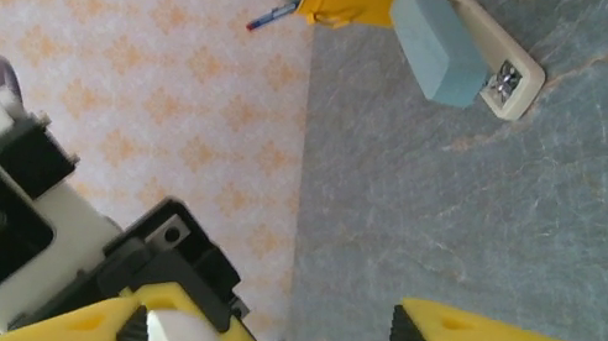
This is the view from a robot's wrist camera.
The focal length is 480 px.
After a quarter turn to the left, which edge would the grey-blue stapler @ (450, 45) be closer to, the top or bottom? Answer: top
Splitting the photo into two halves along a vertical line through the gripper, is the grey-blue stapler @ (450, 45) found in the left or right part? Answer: right
